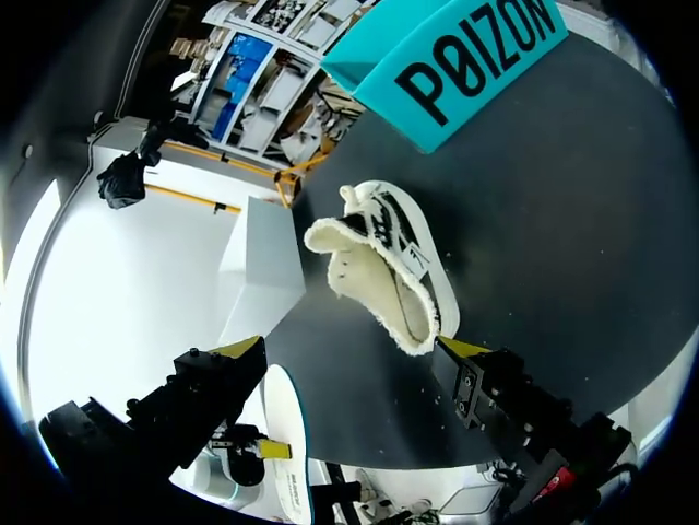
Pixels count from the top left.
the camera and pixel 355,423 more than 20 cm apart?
Yes
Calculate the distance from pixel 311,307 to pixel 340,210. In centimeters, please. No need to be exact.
I get 21 cm.
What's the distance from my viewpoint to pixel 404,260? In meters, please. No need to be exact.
0.23 m.
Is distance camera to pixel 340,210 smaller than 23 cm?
No
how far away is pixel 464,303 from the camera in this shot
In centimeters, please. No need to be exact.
Around 23 cm.
